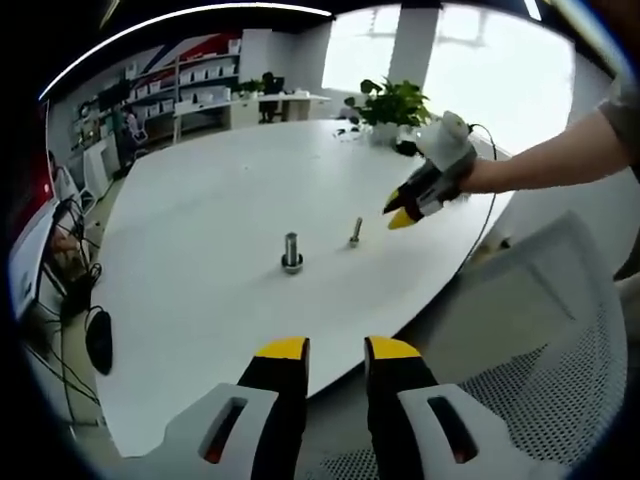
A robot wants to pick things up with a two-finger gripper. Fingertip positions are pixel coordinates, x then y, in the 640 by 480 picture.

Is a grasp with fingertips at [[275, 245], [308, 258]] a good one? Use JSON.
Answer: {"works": true}

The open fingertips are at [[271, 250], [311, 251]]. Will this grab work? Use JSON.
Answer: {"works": true}

